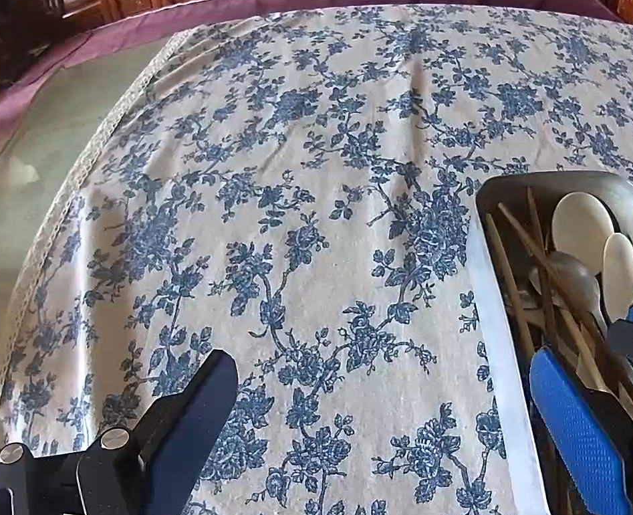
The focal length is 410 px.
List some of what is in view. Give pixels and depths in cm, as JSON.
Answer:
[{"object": "metal tray", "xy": [502, 322], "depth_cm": 17.8}, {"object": "floral tablecloth", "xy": [318, 187], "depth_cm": 31.9}]

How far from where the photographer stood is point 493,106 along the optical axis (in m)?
0.352

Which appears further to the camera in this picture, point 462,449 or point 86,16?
point 86,16

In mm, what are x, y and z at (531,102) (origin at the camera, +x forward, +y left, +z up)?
(349, -210, 156)

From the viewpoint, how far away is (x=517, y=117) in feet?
1.111

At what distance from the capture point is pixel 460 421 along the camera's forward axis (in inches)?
7.90

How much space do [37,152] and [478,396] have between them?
0.586 m

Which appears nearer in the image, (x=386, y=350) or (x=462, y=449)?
(x=462, y=449)

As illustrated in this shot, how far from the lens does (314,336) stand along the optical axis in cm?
24.7

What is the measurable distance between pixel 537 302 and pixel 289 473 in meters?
0.167

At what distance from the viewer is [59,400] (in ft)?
0.798

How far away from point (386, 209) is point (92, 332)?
0.233m

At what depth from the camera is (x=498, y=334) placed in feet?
0.622

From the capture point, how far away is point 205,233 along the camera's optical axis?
1.021 ft

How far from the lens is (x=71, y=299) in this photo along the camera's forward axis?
29.5 centimetres

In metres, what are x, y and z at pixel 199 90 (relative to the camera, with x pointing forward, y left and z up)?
(0.452, 0.146, 0.196)

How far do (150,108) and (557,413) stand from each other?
1.617ft

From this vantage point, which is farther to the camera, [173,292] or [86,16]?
[86,16]
